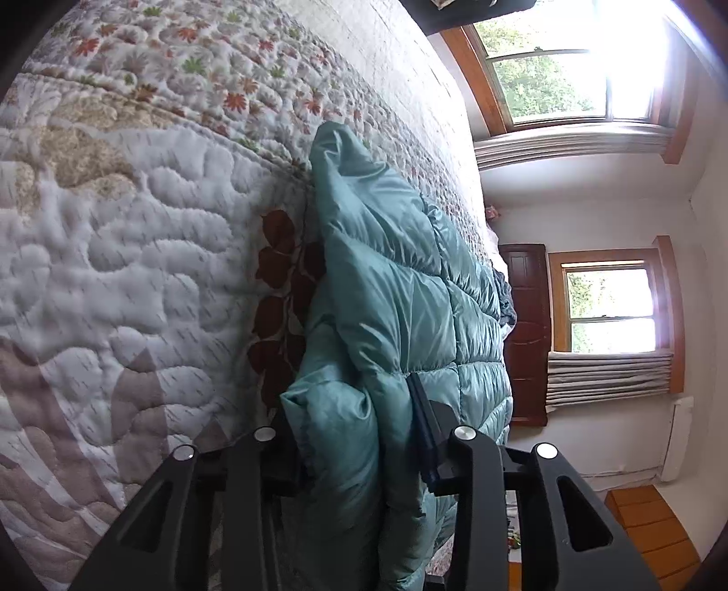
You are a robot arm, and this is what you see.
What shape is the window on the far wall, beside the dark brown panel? Rectangular
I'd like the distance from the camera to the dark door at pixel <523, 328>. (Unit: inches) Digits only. 90.1
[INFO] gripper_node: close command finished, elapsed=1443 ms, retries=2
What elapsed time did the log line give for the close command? 1443 ms
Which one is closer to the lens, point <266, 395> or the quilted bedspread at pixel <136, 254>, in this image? quilted bedspread at pixel <136, 254>
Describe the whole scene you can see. A gripper with black fingers is at a shiny teal quilted item lying on a patterned, quilted bedspread. Behind it is a room with white walls, wood-framed windows with gathered shades, and a dark brown door or panel. Daylight and green leaves show through the windows.
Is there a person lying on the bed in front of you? No, nobody is lying on the bed.
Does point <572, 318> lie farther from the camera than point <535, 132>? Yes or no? yes
